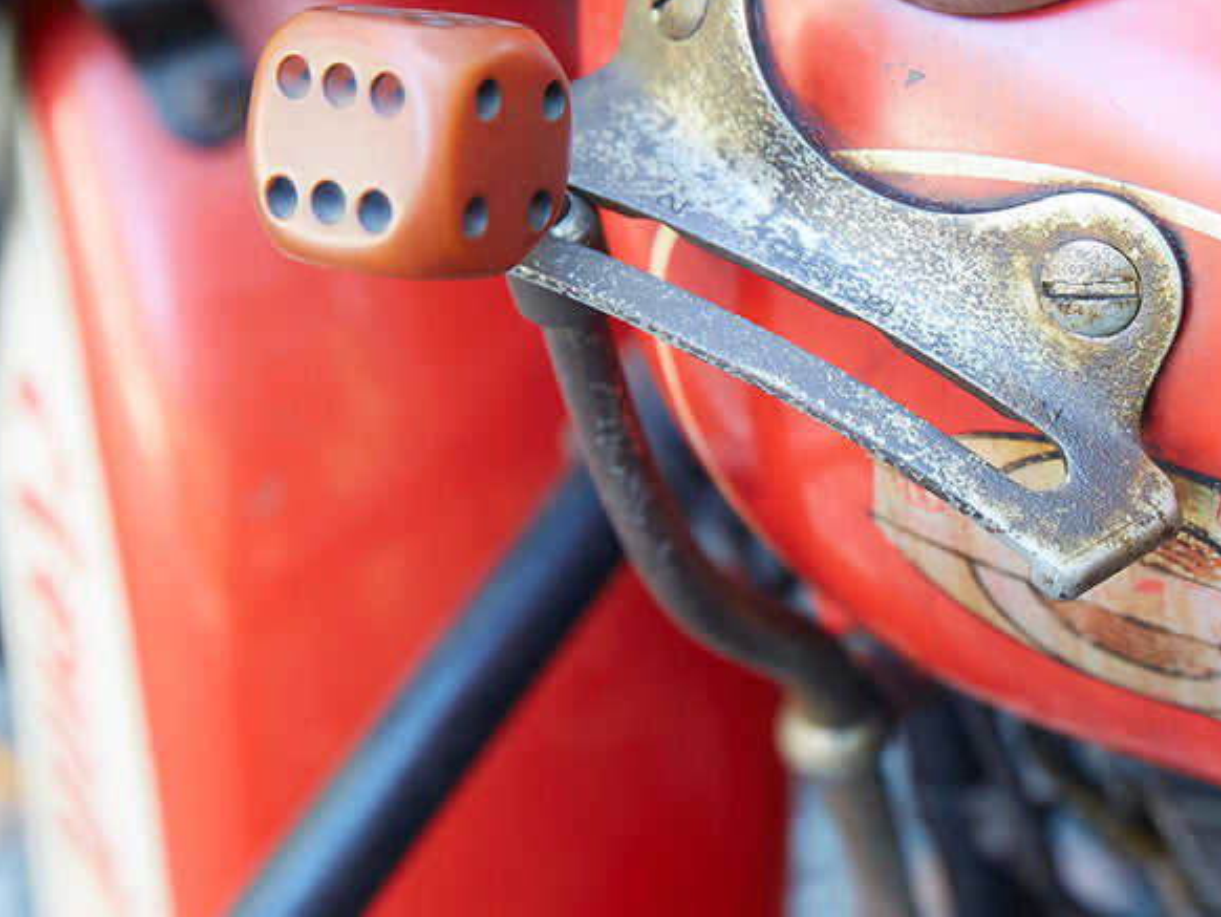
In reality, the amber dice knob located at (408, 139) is 3.4 cm wide.
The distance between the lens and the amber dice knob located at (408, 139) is 31.4 cm.
